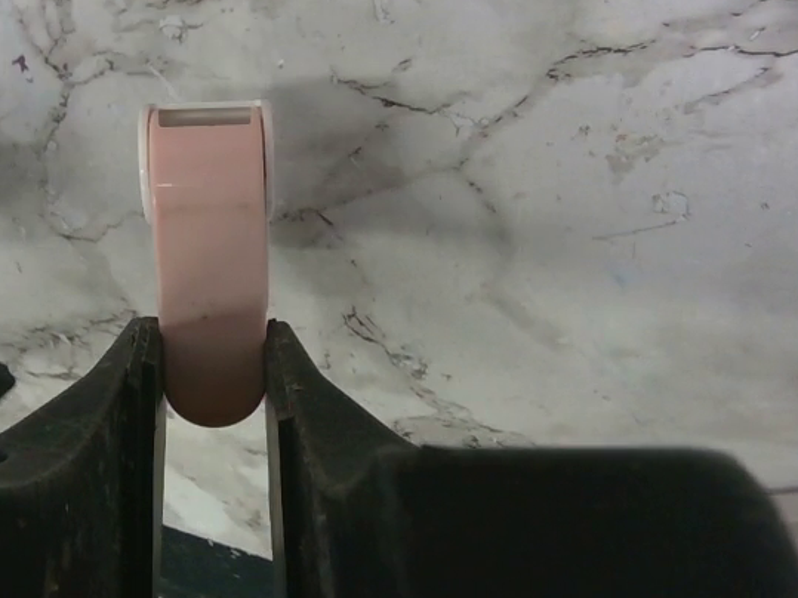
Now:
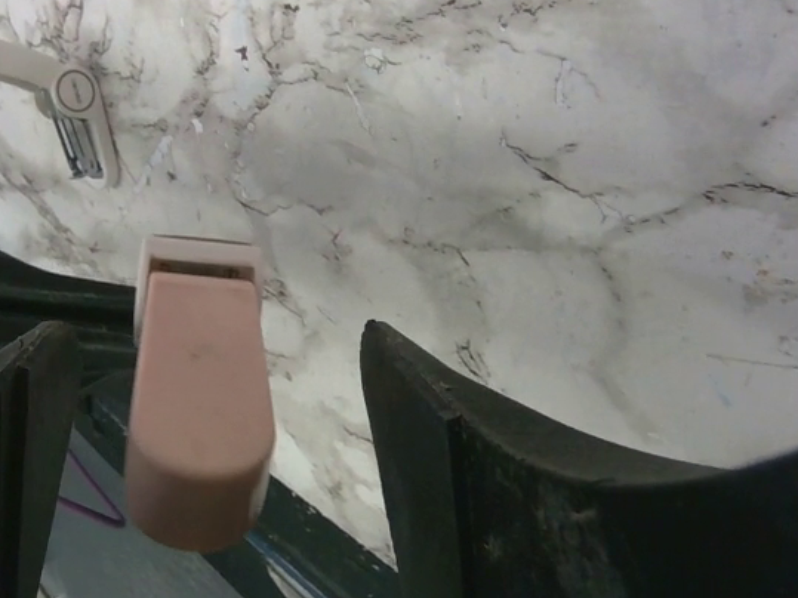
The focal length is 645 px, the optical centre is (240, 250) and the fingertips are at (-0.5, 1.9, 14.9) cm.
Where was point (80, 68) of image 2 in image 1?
out of view
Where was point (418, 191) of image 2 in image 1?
[256, 161]
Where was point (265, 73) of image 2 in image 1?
[53, 79]
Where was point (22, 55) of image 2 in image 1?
out of view
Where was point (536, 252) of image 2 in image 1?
[399, 187]
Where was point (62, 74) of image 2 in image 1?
out of view
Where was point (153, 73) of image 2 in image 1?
out of view
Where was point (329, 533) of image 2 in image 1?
[260, 571]
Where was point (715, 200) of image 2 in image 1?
[560, 77]
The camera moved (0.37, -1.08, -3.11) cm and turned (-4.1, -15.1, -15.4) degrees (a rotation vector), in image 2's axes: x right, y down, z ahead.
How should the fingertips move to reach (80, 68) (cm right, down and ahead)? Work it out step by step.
In image 1: out of view, so can't triangulate
Depth by eye: about 32.6 cm
Right of the camera = (x - centre x) * depth / focal length = (80 - 240) * 32.6 / 645 = -8.1 cm
Down from the camera = (y - centre y) * depth / focal length = (68 - 250) * 32.6 / 645 = -9.2 cm
From the fingertips = (right, down, depth) - fingertips = (-8.1, -9.2, 32.6) - (-0.5, 1.9, 14.9) = (-7.6, -11.1, 17.7) cm
Would closing now pinch that exact spot? no
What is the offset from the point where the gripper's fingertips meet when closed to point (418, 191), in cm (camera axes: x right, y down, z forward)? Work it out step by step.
In image 1: (256, 161)
Lens distortion: small
With the camera's turn undone = (256, 161) rotated by (4.1, 15.1, 15.4) degrees = (462, 140)
Disparity in y = 140 - 191 = -51 px
Pixels from centre = 140 - 250 = -110 px
Depth = (focal length * move down - pixels from centre * move ahead) / disparity = (645 * (-1.08) - (-110) * (-3.11)) / (-51) = (-696.6 - 342.1) / (-51) = -1038.7 / (-51) = 20.4 cm
Right of the camera = (x - centre x) * depth / focal length = (418 - 240) * 20.4 / 645 = 5.6 cm
Down from the camera = (y - centre y) * depth / focal length = (191 - 250) * 20.4 / 645 = -1.9 cm
From the fingertips = (right, down, depth) - fingertips = (5.6, -1.9, 20.4) - (-0.5, 1.9, 14.9) = (6.1, -3.8, 5.5) cm
Would closing now pinch that exact spot? no
